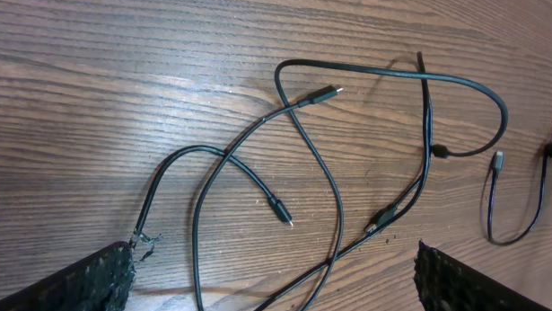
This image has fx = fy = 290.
**Range to the spot at pixel [494, 24]? Use a full sentence.**
The estimated depth of the spot at pixel [494, 24] from the camera is 395 millimetres.

**Tell me the distance from the viewpoint to the spot at pixel [502, 304]. Use a full sentence.**
The photo places the spot at pixel [502, 304] at a depth of 61 millimetres.

**Which of these is closer to the viewer: the spot at pixel [506, 143] or the spot at pixel [309, 41]? Use a full sentence.**
Comparing the spot at pixel [506, 143] and the spot at pixel [309, 41], the smaller distance from the camera belongs to the spot at pixel [309, 41].

**Please determine whether the spot at pixel [91, 302] is closer to the camera than the spot at pixel [220, 111].**
Yes.

**What distance is the spot at pixel [269, 255] from the camera at? Use a full sentence.**
The camera is separated from the spot at pixel [269, 255] by 264 millimetres.

**I'd like to know the distance between the spot at pixel [502, 304] and the spot at pixel [494, 24]. Use a full sentence.**
The segment joining the spot at pixel [502, 304] and the spot at pixel [494, 24] has a length of 469 millimetres.

**How far from the spot at pixel [91, 302] is the spot at pixel [506, 143]? Use a full sentence.**
The spot at pixel [91, 302] lies at a distance from the spot at pixel [506, 143] of about 542 millimetres.

**Please give distance of the spot at pixel [220, 111] from the spot at pixel [269, 255]. Use a full sentence.**
The spot at pixel [220, 111] and the spot at pixel [269, 255] sit about 135 millimetres from each other.

